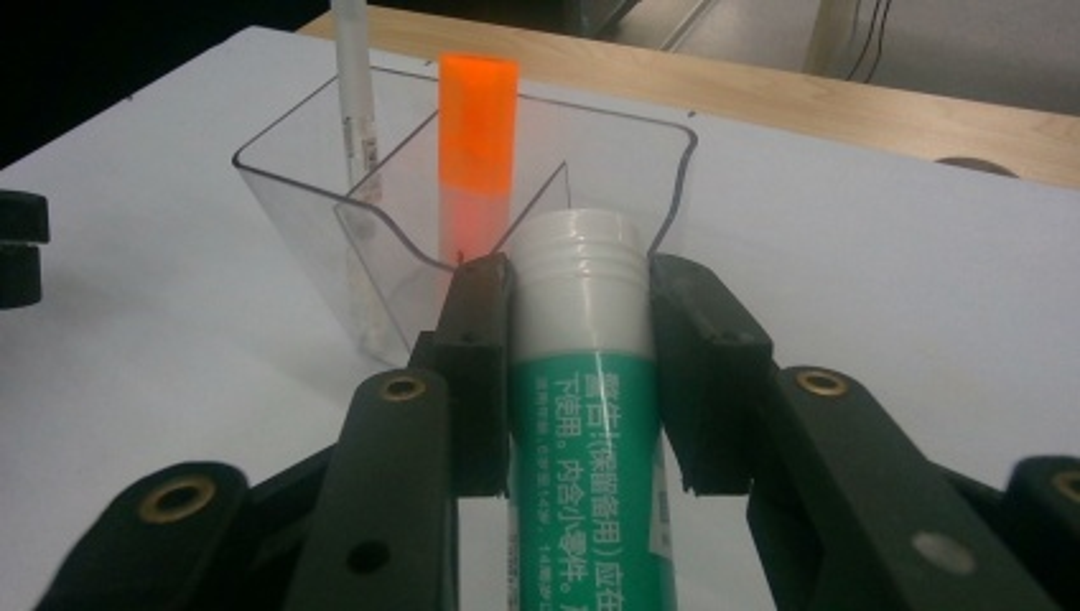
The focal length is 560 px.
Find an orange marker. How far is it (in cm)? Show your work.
Pixel: (477, 146)
Edge pixels: (438, 157), (512, 159)
Apparent span = sqrt((512 - 438)^2 + (159 - 157)^2) = 74 px
Actual span: about 2.4 cm
Distance = focal length * actual span / apparent span = 560 * 2.4 / 74 = 18.2 cm
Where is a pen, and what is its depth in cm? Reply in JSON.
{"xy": [352, 90], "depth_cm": 18.9}
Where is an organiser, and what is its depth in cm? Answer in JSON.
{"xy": [383, 230], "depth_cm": 15.1}
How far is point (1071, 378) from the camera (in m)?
0.201
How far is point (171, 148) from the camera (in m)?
0.371
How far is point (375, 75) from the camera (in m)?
0.194
